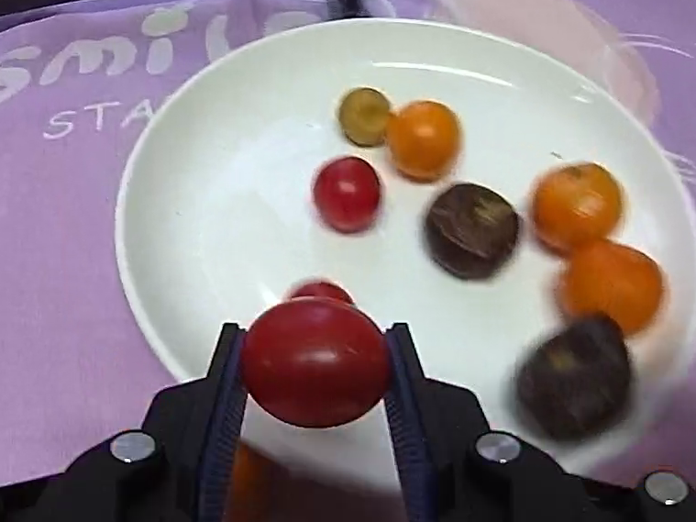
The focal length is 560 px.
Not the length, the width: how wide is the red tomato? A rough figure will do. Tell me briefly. Best guess: 29 millimeters.
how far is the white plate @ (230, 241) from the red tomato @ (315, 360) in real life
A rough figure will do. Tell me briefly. I get 144 millimeters.
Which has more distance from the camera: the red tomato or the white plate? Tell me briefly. The white plate sits farther back.
